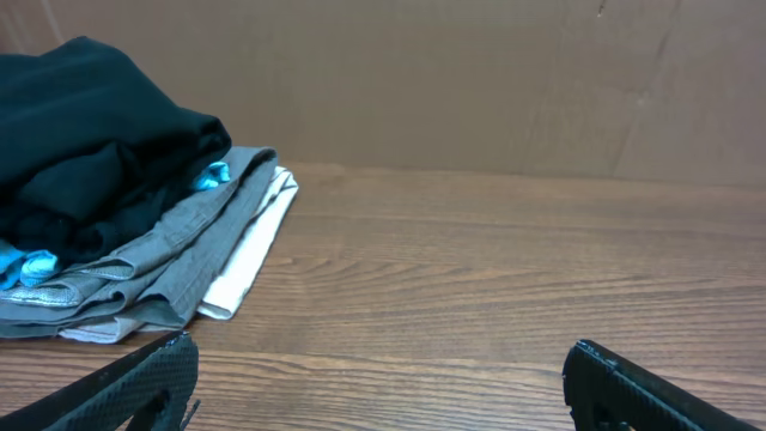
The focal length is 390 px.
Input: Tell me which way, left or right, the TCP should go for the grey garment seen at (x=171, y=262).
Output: left
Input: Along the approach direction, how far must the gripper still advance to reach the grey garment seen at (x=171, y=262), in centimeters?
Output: around 19 cm
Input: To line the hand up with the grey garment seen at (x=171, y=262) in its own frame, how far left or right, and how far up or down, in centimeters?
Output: left by 17 cm, then down by 10 cm
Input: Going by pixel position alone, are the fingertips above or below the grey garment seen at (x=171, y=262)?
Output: below
